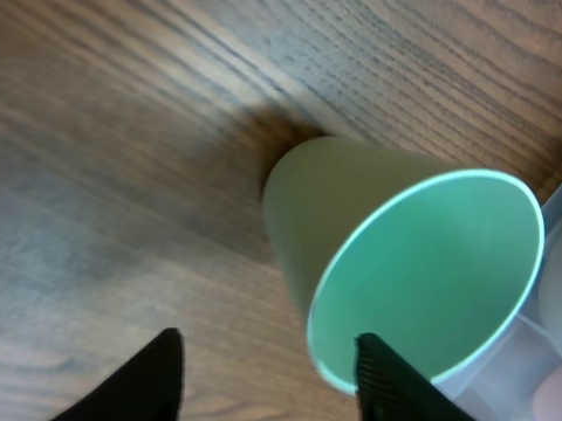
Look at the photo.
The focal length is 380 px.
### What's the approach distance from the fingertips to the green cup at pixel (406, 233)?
Something like 7.1cm.

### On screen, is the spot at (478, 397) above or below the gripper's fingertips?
The spot at (478, 397) appears below the gripper's fingertips in the photo.

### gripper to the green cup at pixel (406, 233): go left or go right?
My answer: right.

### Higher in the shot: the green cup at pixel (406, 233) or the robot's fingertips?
In the shot, the green cup at pixel (406, 233) appears higher than the robot's fingertips.

